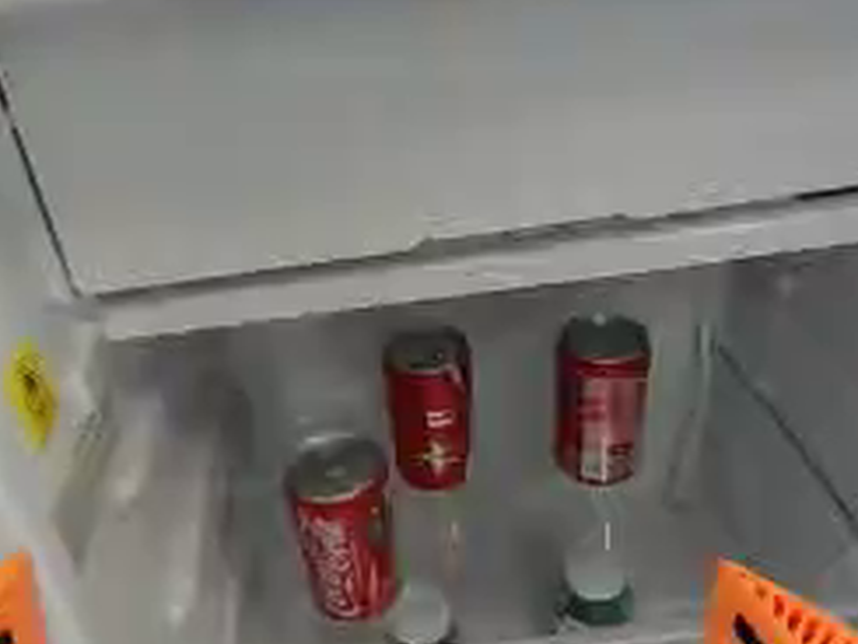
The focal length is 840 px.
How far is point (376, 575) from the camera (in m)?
0.47
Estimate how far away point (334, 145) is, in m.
0.28
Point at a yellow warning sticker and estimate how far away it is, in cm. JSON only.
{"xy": [29, 390], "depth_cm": 28.7}
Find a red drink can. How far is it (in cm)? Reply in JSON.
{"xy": [334, 488], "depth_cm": 44.6}
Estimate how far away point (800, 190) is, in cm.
31.5
